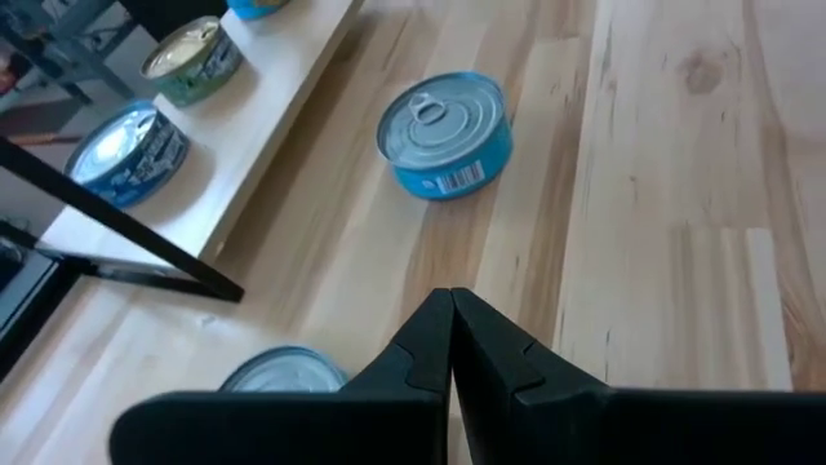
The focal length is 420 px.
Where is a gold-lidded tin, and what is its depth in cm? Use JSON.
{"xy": [194, 62], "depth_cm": 35.8}
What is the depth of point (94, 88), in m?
3.43
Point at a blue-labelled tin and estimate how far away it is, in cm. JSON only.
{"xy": [445, 141], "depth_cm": 25.2}
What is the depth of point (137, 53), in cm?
338.2
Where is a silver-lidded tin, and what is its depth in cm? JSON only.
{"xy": [291, 368], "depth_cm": 20.3}
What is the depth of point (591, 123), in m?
0.26
